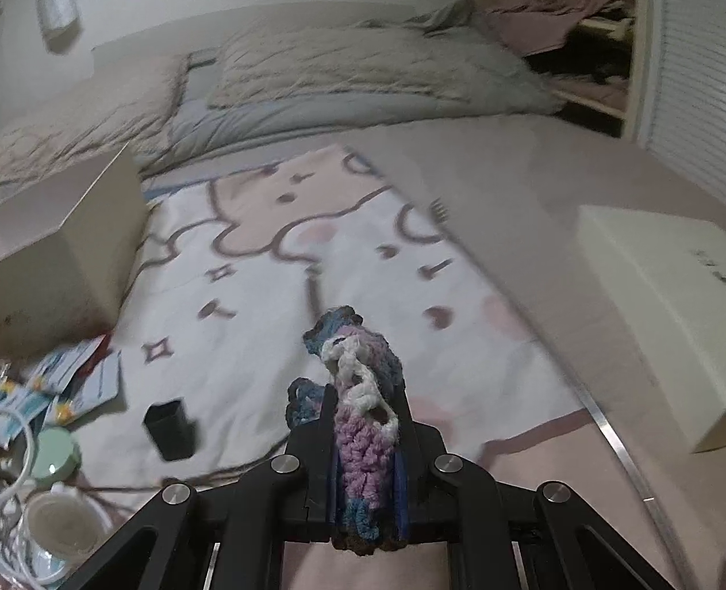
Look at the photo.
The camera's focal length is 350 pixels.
Would you say the spot at column 112, row 155 or the spot at column 535, row 527 is farther from the camera? Reply in plain English.
Answer:
Ranking the spot at column 112, row 155 and the spot at column 535, row 527 by depth, the farther comes out as the spot at column 112, row 155.
Would you say the spot at column 384, row 433 or the spot at column 337, row 130 is farther from the camera? Reply in plain English.
Answer:
Ranking the spot at column 384, row 433 and the spot at column 337, row 130 by depth, the farther comes out as the spot at column 337, row 130.
Would you say the spot at column 508, row 165 or the spot at column 252, row 403 is farther from the camera? Reply in plain English.
Answer:
Ranking the spot at column 508, row 165 and the spot at column 252, row 403 by depth, the farther comes out as the spot at column 508, row 165.
From where this photo was taken, how far away is the spot at column 208, row 378? Reply in plain English.
Answer:
The spot at column 208, row 378 appears at a camera distance of 23.0 cm.
dist the spot at column 508, row 165 to the spot at column 337, row 130? Reply in plain English.
Answer:
Between the spot at column 508, row 165 and the spot at column 337, row 130, the distance is 42.5 cm.
